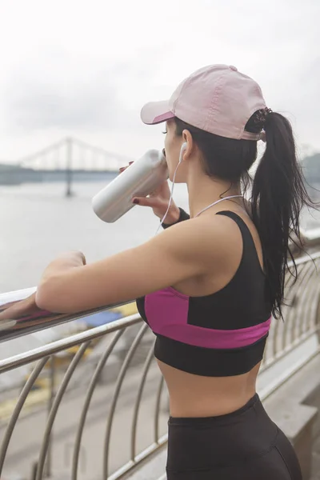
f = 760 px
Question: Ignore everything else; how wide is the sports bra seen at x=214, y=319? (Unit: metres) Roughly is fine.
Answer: 0.3

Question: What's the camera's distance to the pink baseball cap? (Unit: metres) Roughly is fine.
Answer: 1.5

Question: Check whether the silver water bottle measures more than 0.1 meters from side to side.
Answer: no

